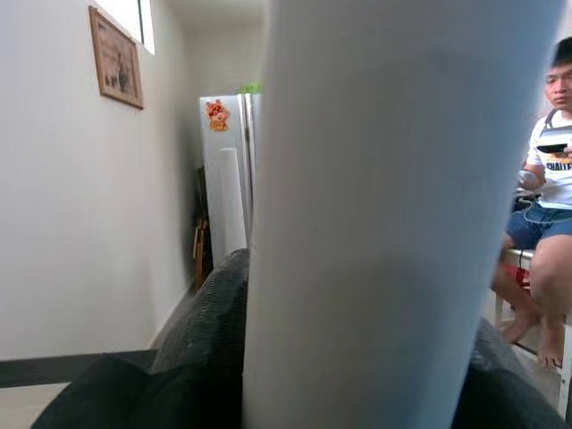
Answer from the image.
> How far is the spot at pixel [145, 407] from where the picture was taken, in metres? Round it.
0.06 m
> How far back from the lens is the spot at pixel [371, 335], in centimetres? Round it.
6 cm
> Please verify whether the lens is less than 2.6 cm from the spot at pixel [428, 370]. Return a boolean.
false
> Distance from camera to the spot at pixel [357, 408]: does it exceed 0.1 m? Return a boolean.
false
